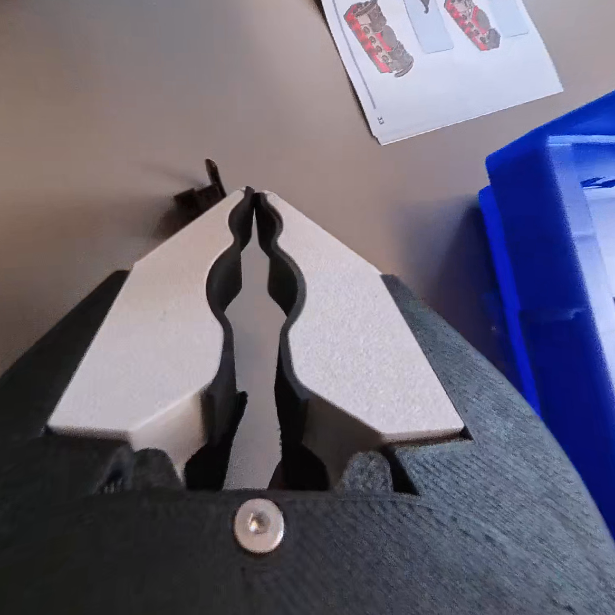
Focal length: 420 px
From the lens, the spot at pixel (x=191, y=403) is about 7cm away.
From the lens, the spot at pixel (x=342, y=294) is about 9cm away.
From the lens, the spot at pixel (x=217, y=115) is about 16cm away.
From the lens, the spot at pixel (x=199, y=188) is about 16cm away.
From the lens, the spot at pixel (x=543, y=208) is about 16cm away.
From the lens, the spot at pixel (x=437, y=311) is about 20cm away.
